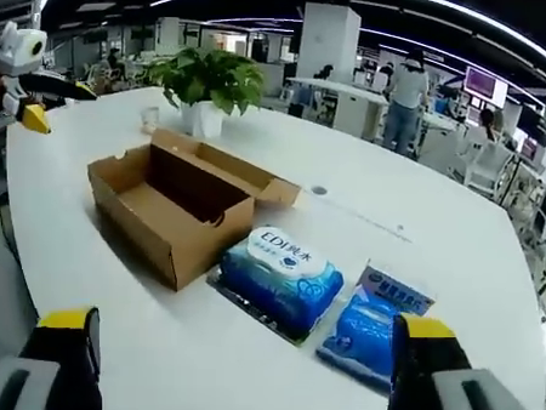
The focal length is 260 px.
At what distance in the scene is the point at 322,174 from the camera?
69.2 centimetres

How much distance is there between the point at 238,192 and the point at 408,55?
9.212 ft

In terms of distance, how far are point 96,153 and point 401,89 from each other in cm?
273.7

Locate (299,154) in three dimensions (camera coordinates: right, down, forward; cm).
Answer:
(8.3, -15.6, 78.7)

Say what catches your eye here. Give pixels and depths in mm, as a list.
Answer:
- long white meeting table (211, 366): 238 mm

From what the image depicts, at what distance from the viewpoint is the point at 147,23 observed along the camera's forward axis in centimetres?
526.6

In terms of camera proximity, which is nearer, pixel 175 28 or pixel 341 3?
pixel 341 3

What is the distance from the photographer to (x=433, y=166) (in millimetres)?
2675

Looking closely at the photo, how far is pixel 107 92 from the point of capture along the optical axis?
418.0 centimetres

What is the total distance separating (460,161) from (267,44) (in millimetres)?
5105

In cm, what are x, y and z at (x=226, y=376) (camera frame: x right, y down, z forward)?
(-4.6, 18.9, 23.2)

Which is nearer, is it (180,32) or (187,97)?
(187,97)

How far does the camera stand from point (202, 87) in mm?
640

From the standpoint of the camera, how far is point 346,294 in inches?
14.13

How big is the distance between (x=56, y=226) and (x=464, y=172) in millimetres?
2977

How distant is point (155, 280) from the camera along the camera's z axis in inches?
12.69

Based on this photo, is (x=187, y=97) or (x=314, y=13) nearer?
(x=187, y=97)

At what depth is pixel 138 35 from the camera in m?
5.002
